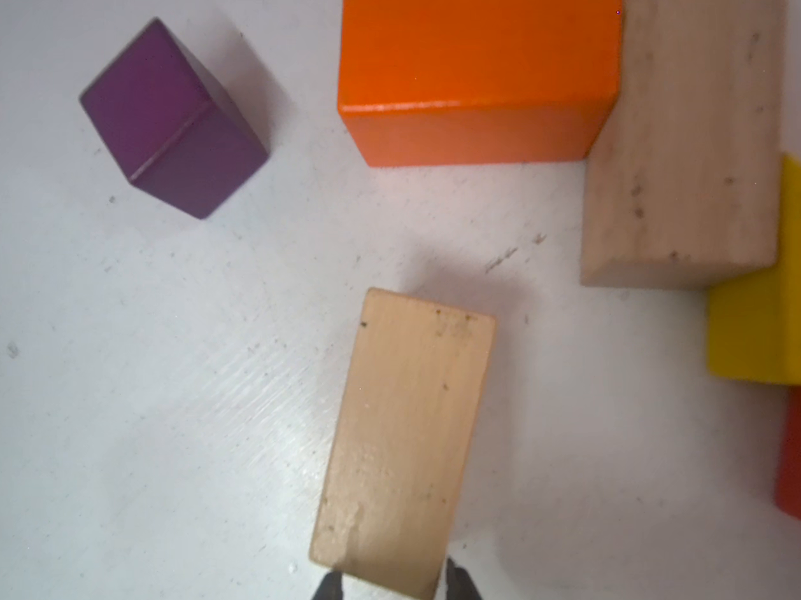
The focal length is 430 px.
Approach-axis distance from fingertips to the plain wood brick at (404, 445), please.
11 mm.

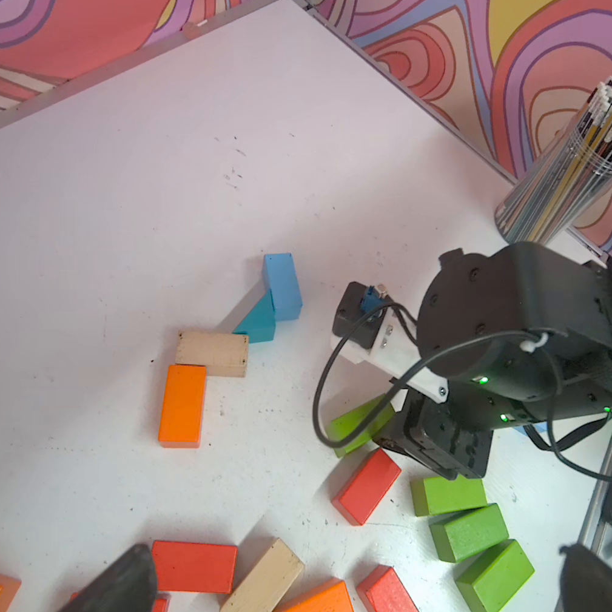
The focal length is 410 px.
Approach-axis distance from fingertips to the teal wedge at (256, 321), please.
278 mm.

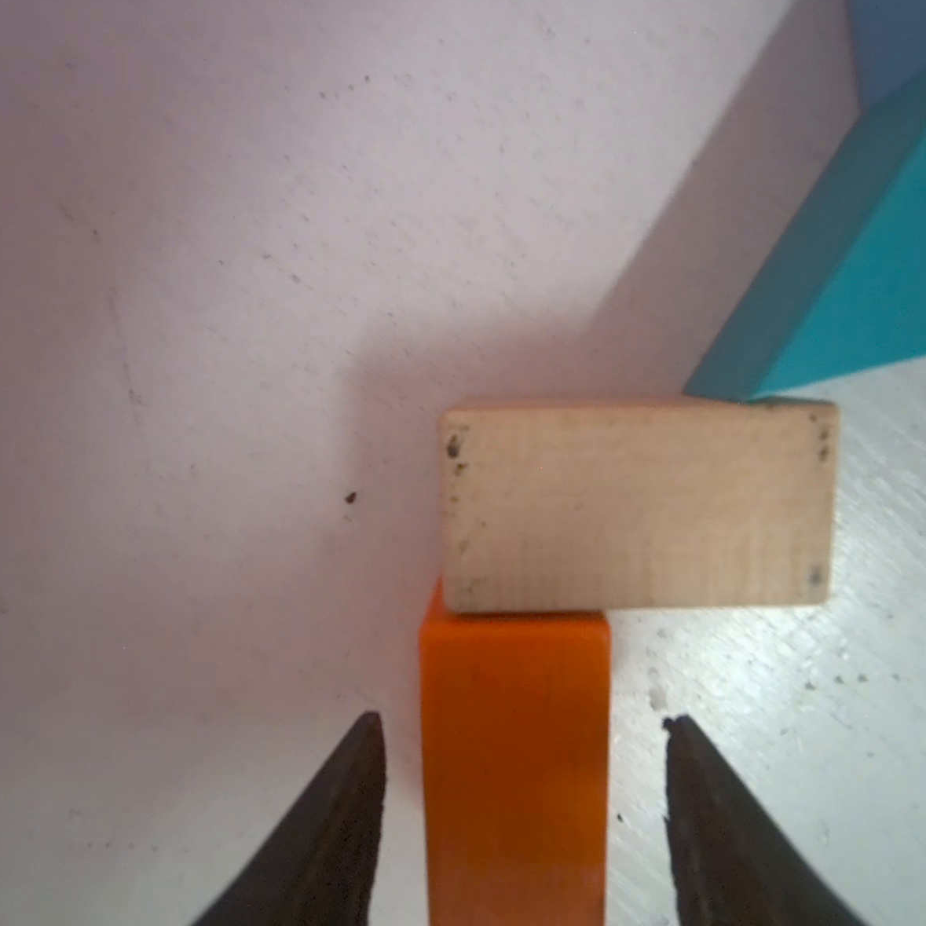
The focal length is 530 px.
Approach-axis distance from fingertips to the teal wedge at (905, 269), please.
14 mm.

